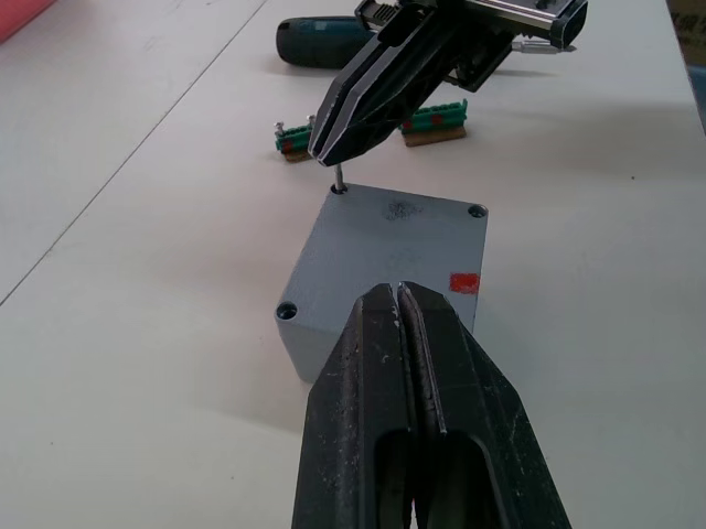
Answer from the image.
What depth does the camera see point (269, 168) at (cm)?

29.7 centimeters

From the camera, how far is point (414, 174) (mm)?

284 millimeters

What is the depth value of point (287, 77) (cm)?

36.6 centimeters

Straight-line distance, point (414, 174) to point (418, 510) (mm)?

240 millimeters

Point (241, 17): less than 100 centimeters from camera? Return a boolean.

true

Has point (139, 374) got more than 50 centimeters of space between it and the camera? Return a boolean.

false

